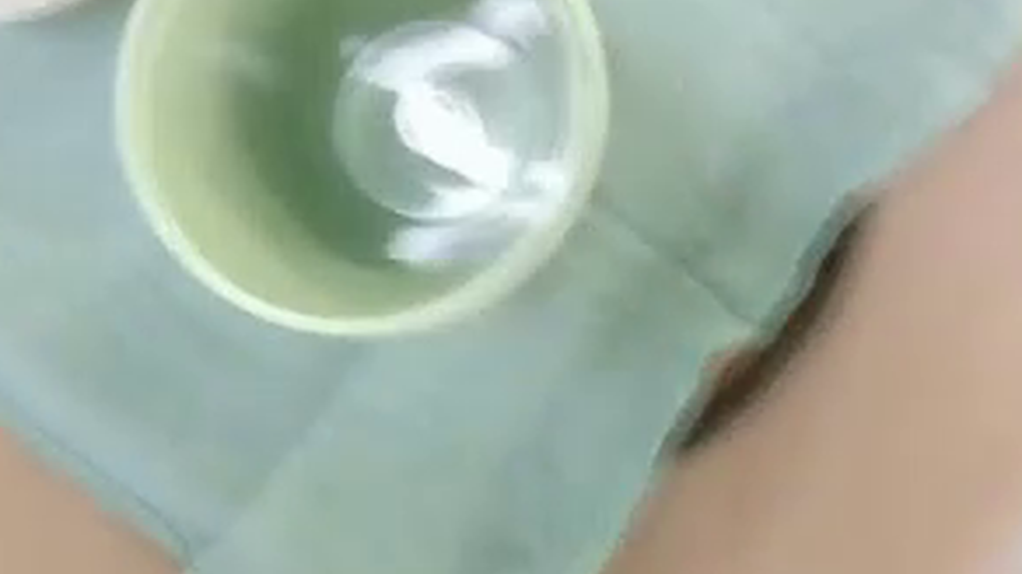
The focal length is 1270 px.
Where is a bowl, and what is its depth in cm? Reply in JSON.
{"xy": [358, 85], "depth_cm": 37.4}
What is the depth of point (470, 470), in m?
0.389
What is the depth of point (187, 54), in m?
0.245
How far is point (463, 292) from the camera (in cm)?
22.7
